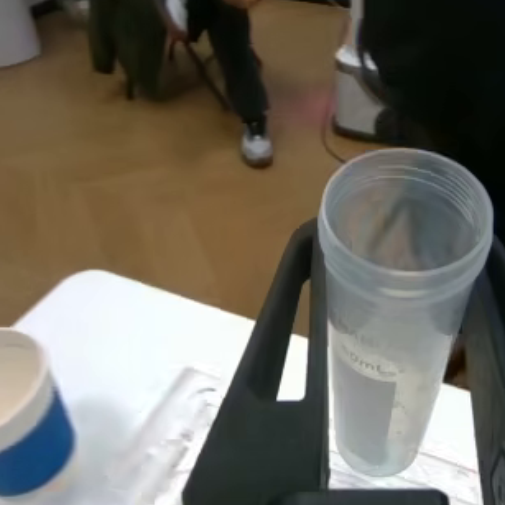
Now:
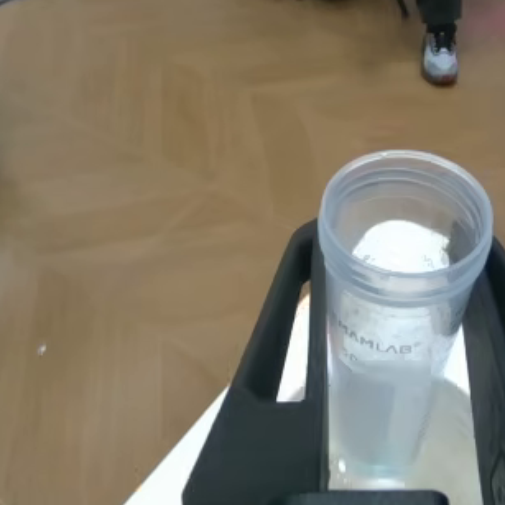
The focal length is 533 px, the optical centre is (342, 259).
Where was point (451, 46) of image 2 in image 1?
[264, 134]
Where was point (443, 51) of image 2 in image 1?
[257, 138]
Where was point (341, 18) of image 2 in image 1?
[170, 115]
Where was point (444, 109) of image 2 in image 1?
[264, 187]
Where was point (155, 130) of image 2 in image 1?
out of view
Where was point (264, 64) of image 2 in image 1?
[96, 161]
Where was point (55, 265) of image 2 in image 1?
out of view
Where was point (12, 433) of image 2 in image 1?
out of view
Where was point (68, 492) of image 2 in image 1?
out of view
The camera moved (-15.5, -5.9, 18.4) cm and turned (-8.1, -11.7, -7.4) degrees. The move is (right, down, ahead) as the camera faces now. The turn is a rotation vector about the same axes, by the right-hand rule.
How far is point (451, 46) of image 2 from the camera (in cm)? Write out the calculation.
Match in image 1: (264, 134)
Lens distortion: small
Corrected for the turn = (264, 134) rotated by (8.1, 11.7, 7.4) degrees = (395, 50)
Parallax in x = 395 − 451 = -56 px
Pixels from centre = 395 − 342 = 53 px
Depth = (focal length × move right − pixels from centre × move ahead) / parallax = (533 × (-15.5) − 53 × 18.4) / (-56) = (-8261.5 − 975.2) / (-56) = -9236.7 / (-56) = 164.9 cm
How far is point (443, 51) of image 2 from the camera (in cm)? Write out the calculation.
Match in image 1: (257, 138)
Lens distortion: small
Corrected for the turn = (257, 138) rotated by (8.1, 11.7, 7.4) degrees = (387, 54)
Parallax in x = 387 − 443 = -56 px
Pixels from centre = 387 − 342 = 45 px
Depth = (focal length × move right − pixels from centre × move ahead) / parallax = (533 × (-15.5) − 45 × 18.4) / (-56) = (-8261.5 − 828) / (-56) = -9089.5 / (-56) = 162.3 cm
